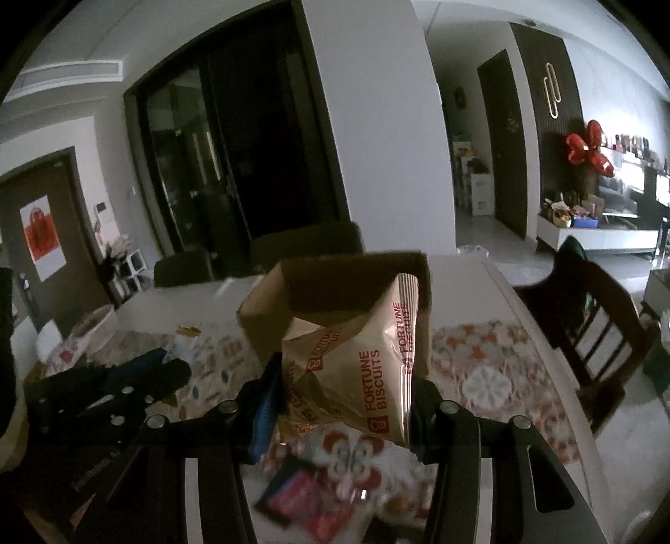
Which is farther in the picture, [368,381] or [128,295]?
[128,295]

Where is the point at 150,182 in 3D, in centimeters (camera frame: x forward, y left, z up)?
(151.1, 149.3, 83.6)

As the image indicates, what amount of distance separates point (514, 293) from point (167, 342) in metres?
0.83

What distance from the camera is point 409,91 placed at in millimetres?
1004

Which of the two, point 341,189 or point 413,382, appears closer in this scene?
point 413,382

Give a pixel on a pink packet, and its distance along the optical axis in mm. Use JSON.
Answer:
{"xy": [292, 493], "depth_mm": 204}

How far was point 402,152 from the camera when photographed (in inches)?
46.90

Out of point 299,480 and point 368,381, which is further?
point 299,480

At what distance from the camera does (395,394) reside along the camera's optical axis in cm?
7.9

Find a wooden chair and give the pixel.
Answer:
[594,317]

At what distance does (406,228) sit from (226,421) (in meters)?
1.45

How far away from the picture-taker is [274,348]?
1.042 ft

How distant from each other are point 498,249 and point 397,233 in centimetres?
145.9

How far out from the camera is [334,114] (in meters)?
1.13

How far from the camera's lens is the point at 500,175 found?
250.4cm

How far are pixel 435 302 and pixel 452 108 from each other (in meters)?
4.21

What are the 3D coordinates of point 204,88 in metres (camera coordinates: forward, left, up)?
(1.155, 0.895, 1.333)

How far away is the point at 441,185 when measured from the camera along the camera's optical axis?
4.086 ft

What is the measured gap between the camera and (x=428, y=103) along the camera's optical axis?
1.03m
